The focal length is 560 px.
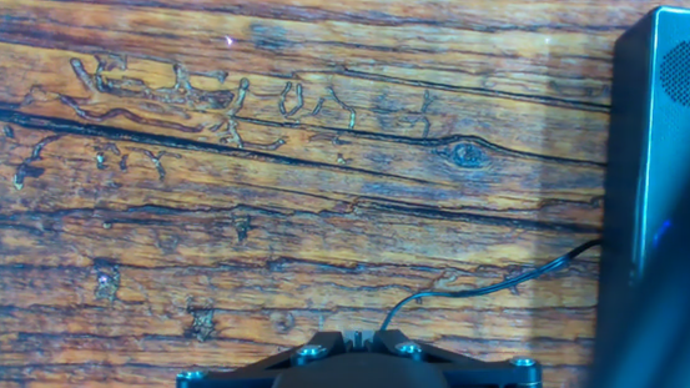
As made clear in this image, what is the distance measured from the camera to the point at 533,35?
429 mm

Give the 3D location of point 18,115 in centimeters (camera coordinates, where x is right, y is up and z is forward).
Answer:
(-24.9, 6.0, 44.0)

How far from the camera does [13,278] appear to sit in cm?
43.5

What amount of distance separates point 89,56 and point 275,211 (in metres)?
0.185

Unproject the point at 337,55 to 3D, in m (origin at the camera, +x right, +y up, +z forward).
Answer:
(-0.006, 0.106, 0.433)

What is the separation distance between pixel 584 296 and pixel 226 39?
335mm

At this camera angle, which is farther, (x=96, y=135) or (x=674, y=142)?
(x=96, y=135)

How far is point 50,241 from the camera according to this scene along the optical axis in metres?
0.436

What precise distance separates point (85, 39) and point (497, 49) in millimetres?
315

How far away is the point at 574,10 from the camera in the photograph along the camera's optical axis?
42.8 cm

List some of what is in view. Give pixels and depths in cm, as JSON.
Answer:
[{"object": "speaker", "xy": [658, 139], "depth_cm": 36.7}]

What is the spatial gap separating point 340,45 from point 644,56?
215 millimetres

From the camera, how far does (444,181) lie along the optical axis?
0.428 m

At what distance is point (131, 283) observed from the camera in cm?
43.2

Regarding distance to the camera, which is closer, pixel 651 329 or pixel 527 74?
pixel 651 329

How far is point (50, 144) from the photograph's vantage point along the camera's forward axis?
439 mm

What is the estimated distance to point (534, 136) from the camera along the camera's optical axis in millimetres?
427
